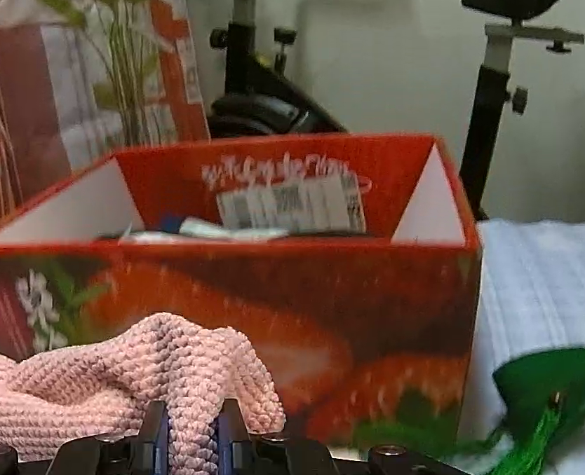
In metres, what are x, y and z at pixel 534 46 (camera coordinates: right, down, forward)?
(0.615, -0.476, 1.140)

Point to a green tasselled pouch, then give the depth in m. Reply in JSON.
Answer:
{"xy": [553, 389], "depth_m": 0.247}

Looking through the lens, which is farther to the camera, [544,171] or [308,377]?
[544,171]

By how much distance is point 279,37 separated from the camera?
114.1cm

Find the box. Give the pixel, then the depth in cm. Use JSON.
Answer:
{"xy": [217, 291], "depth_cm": 25.7}

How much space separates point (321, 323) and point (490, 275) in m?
0.276

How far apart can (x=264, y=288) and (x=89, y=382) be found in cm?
12.1

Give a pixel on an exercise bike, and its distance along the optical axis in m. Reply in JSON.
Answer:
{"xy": [250, 72], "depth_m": 1.212}

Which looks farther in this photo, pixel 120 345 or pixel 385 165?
pixel 385 165

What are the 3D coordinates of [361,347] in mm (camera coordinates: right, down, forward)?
(35, 53, 253)

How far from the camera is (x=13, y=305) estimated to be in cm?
29.3

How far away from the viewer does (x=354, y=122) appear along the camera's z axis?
56.52 inches

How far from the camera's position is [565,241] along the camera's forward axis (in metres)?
0.525

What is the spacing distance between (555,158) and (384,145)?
0.992m

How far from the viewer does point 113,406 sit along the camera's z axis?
136mm

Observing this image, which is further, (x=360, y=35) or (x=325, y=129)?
(x=360, y=35)

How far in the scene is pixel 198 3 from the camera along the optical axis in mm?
1260

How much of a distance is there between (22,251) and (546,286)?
1.389 feet

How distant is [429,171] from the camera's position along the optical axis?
0.408 meters

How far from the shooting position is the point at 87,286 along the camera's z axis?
27.3 cm
